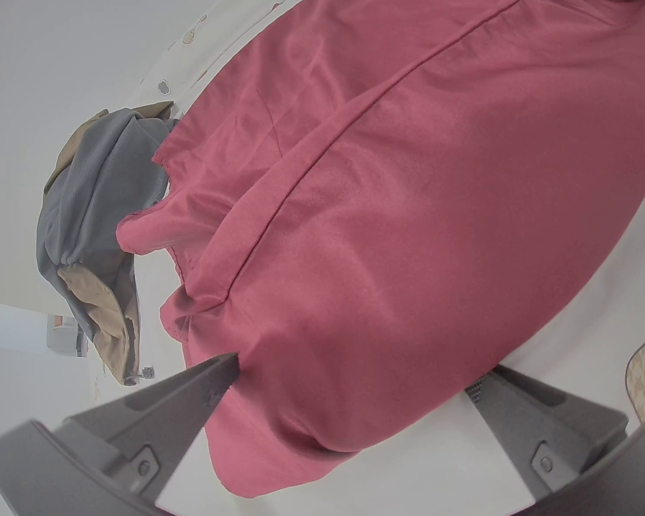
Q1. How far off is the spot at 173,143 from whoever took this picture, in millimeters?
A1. around 215 millimeters

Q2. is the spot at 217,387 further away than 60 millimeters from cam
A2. yes

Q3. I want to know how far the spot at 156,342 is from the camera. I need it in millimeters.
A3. around 193 millimeters

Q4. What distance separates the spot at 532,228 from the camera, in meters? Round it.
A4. around 0.06 meters

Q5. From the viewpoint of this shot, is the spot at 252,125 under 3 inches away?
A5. no

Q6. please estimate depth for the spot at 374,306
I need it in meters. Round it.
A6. around 0.08 meters

